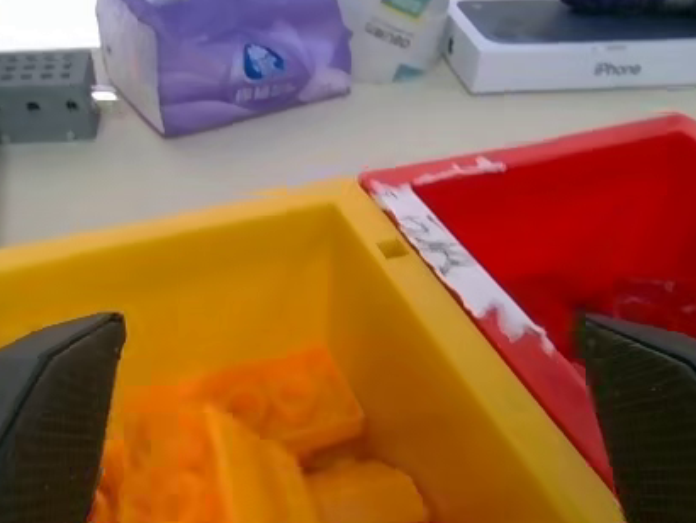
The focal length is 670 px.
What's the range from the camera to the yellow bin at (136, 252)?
6.6 inches
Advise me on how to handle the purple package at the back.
Grip it gently around its sides, since its soft wrapping could crush or tear.
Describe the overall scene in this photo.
A yellow plastic bin holding orange toy bricks sits beside a red plastic bin in the foreground. Behind them on a pale surface are a purple soft package, a whitish container, a white box marked iPhone and a grey object with holes. Dark gripper fingers show at the left and right edges.
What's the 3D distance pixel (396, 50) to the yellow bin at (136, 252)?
11.8 inches
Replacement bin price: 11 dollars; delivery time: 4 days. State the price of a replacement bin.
A replacement bin costs 11 dollars.
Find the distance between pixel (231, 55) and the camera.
13.9 inches
